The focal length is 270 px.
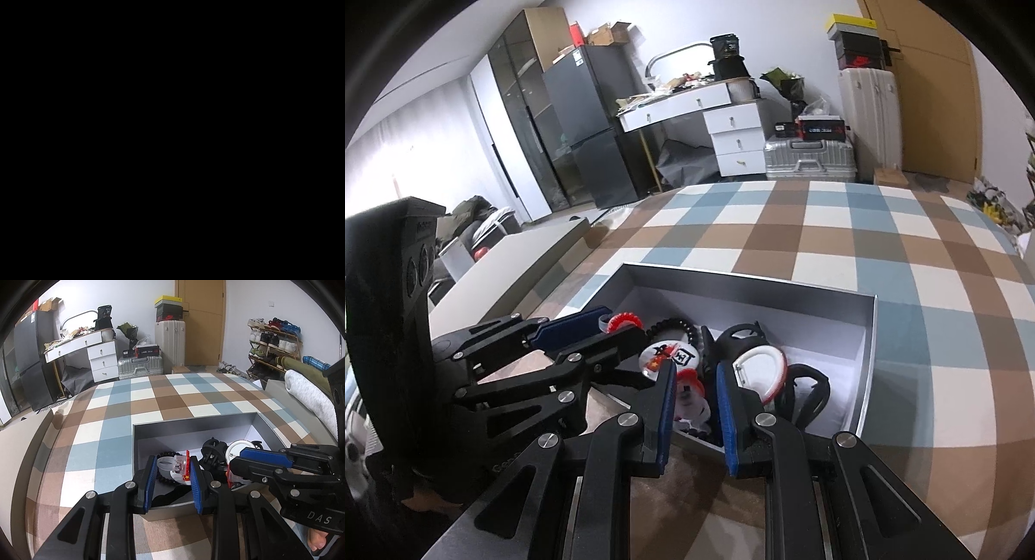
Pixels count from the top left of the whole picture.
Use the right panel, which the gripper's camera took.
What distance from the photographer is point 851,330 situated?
0.471 feet

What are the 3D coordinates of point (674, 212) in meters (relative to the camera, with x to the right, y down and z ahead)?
(-0.040, -0.149, 0.435)

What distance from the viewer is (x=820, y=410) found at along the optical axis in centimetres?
11.7

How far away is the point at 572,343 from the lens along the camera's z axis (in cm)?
15.2

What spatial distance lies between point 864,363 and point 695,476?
115 mm

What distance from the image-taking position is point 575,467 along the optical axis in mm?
61

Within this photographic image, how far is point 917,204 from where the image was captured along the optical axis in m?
0.29

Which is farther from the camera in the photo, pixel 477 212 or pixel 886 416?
pixel 477 212

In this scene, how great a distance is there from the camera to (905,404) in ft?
0.40

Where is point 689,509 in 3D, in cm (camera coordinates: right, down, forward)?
(-0.5, 12.1, 11.8)

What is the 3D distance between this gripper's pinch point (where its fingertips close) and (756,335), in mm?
57

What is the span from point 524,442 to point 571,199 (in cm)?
277.2

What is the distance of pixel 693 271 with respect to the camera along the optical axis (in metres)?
0.18

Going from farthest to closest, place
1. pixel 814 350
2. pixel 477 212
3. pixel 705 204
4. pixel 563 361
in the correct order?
pixel 477 212, pixel 705 204, pixel 814 350, pixel 563 361

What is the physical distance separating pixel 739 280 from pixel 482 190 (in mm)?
3516

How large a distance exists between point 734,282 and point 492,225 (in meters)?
1.77

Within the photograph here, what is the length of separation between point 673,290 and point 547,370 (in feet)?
0.38

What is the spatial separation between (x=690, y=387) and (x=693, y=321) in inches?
3.73

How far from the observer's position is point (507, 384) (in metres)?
0.09

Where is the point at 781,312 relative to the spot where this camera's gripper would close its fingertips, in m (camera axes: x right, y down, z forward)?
(0.053, -0.028, 0.038)

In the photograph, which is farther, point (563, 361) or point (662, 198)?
point (662, 198)

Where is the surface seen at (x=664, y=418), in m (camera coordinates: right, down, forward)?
(-0.011, 0.038, 0.080)

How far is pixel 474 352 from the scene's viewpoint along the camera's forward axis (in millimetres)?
108

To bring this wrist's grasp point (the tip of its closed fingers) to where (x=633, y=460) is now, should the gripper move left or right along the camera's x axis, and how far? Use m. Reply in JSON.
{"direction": "left", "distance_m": 0.020}

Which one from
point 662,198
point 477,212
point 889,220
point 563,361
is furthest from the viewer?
point 477,212

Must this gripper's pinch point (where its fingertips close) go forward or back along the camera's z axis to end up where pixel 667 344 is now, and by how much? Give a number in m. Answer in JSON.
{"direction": "forward", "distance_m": 0.063}

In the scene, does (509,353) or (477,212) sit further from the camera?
(477,212)
